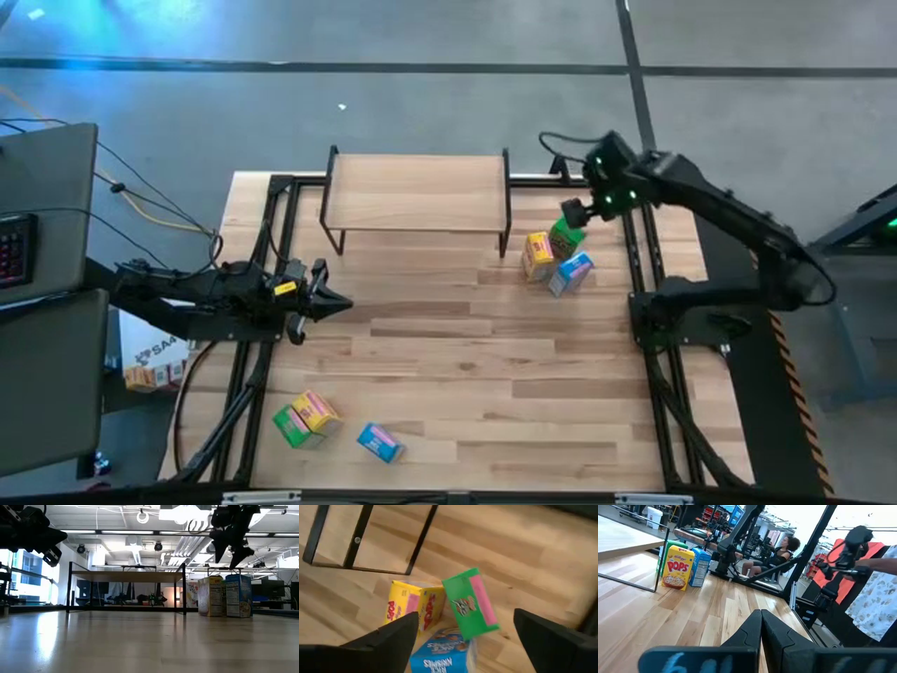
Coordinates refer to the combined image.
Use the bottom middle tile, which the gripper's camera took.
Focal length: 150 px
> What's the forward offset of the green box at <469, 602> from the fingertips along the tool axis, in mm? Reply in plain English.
Measured along the approach axis, the fingertips are short of the green box at <469, 602> by 52 mm.
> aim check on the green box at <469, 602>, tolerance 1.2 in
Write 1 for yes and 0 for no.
1
